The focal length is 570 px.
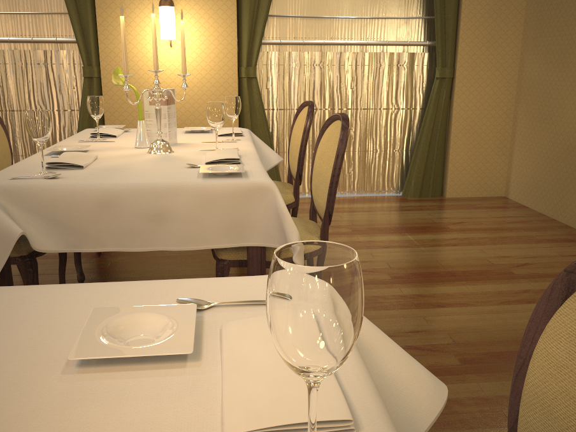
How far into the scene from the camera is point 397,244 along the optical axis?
12.3 feet

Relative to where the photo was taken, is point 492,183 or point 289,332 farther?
point 492,183

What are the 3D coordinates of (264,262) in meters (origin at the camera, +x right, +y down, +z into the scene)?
(-0.09, 0.17, 2.08)

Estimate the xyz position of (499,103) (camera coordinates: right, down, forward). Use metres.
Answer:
(1.84, -0.98, 4.94)

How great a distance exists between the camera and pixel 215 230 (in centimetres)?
200

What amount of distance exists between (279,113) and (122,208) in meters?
3.14

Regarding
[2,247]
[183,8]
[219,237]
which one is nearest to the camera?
[2,247]

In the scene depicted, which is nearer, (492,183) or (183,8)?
(183,8)

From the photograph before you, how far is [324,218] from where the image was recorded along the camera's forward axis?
2.27m

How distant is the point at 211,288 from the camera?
1008 mm

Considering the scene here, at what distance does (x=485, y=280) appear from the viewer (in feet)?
10.3

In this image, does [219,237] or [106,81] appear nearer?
[219,237]

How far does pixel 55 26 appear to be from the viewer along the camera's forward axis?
4.56 meters

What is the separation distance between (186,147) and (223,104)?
37cm

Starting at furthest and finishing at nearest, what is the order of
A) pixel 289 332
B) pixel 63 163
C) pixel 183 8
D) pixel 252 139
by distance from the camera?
pixel 183 8 > pixel 252 139 > pixel 63 163 > pixel 289 332

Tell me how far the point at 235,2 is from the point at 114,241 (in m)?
3.07

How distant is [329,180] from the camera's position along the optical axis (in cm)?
223

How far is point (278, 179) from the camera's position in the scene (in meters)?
4.94

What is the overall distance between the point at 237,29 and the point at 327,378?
14.1 feet

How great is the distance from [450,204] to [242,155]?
9.28 ft

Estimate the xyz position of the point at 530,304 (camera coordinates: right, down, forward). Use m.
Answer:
(1.21, 0.44, 2.82)

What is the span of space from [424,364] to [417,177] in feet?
9.87

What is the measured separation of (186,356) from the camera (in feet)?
2.53
